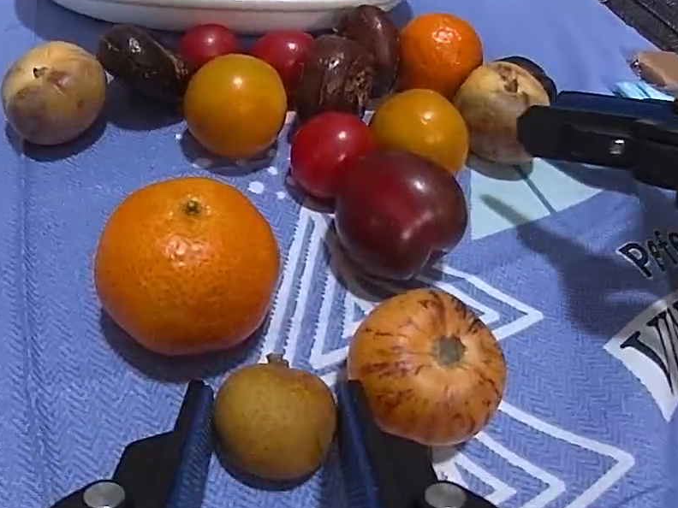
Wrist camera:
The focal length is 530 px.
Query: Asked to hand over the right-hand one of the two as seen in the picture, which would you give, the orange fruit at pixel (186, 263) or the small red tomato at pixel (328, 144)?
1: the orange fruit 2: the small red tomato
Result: 2
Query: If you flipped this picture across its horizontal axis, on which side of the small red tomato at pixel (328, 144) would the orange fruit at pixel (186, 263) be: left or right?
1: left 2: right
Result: 1
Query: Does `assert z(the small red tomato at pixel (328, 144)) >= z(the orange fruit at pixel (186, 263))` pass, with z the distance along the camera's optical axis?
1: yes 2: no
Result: 1
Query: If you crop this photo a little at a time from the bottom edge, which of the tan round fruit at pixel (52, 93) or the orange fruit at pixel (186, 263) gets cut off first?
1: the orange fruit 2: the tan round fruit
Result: 1
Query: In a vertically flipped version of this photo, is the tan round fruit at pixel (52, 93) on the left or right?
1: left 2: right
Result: 1
